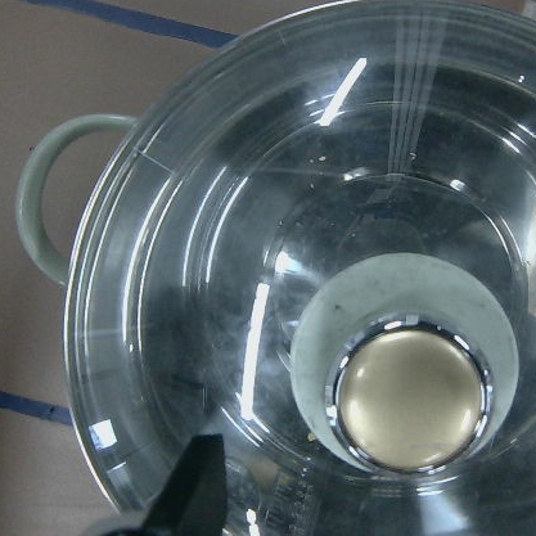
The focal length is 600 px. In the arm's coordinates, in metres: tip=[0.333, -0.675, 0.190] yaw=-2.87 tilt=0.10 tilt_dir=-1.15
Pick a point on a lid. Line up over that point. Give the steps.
Lid: at (463, 291)
Going straight down, the gripper lands at: (402, 442)
Offset right in the image ≈ 0.020 m
Offset up in the image ≈ 0.038 m
Image right, in the arm's axes = (cos(yaw), sin(yaw)) = (cos(-2.87), sin(-2.87)) = (-0.963, -0.268)
Image up, in the arm's axes = (-sin(yaw), cos(yaw)) = (0.268, -0.963)
Move = offset right × image right + offset up × image up = 0.020 × (-0.963, -0.268) + 0.038 × (0.268, -0.963) = (-0.009, -0.042) m
Target = tip + move = (0.333, -0.675) + (-0.009, -0.042) = (0.324, -0.717) m
Length of the move = √((-0.009)² + (-0.042)²) = 0.043 m
Lined up before moving (within 0.02 m)? 0.043 ≥ 0.02, so no
